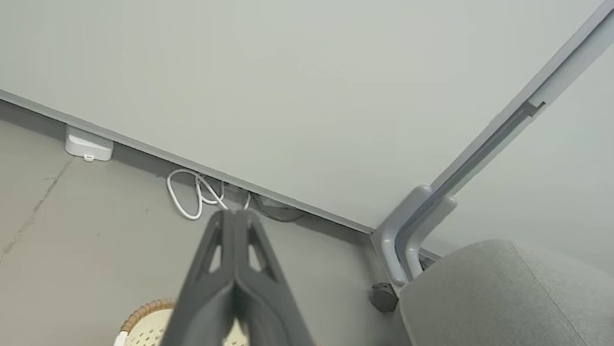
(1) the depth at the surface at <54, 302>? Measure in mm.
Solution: 496 millimeters.
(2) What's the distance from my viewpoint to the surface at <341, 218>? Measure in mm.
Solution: Maybe 964 millimeters.
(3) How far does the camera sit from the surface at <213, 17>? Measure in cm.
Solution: 64.6 centimeters from the camera.
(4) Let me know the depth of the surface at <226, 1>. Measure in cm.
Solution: I'd say 63.7 centimeters.
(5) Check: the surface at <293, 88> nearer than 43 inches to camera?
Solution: yes
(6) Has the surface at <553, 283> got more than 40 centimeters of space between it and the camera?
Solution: yes
